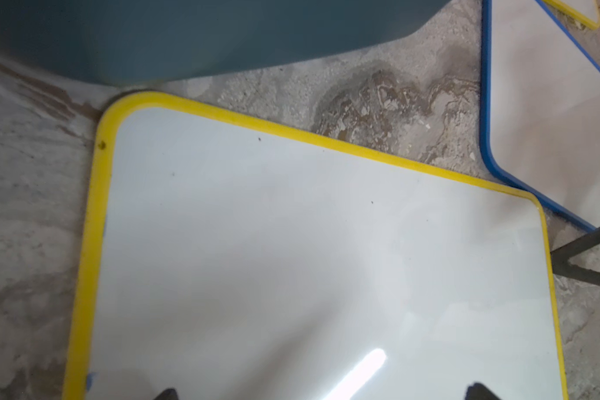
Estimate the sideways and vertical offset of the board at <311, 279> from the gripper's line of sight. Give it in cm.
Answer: 0.6 cm left / 0.6 cm up
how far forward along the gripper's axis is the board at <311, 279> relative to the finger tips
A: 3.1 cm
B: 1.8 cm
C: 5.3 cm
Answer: C
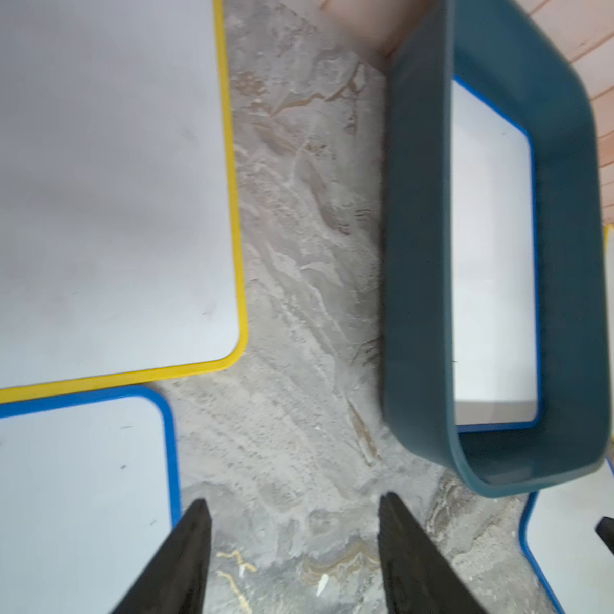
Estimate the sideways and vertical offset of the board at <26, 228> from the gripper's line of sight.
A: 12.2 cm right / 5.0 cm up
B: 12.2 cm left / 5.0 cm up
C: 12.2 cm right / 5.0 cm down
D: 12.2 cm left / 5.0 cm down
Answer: B
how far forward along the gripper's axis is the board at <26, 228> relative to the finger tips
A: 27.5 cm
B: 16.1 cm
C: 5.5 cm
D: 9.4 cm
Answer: D
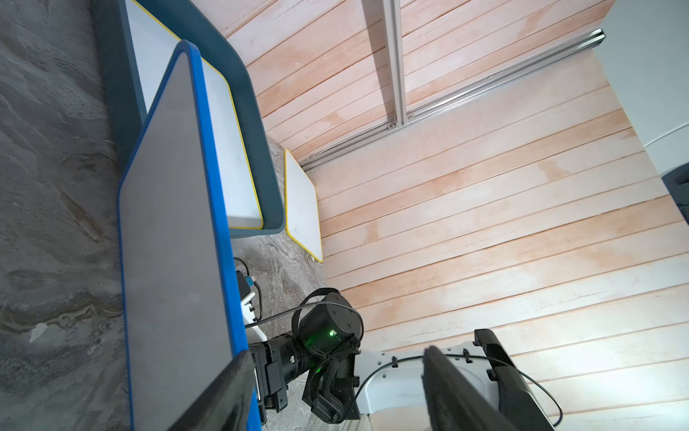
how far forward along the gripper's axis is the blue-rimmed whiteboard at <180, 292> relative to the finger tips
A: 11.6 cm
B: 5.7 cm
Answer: B
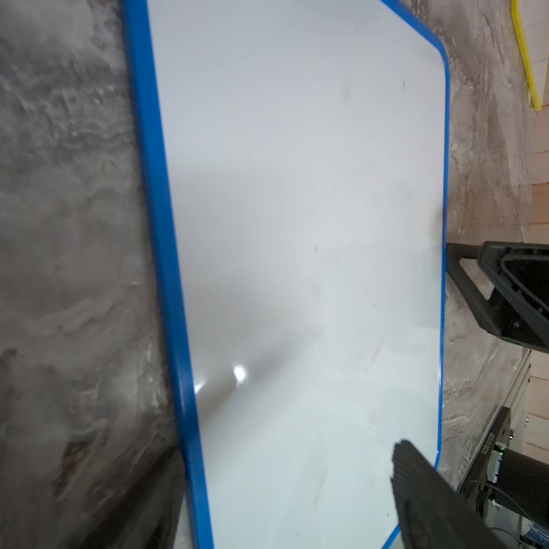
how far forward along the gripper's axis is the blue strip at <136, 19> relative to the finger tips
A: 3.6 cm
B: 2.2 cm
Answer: A
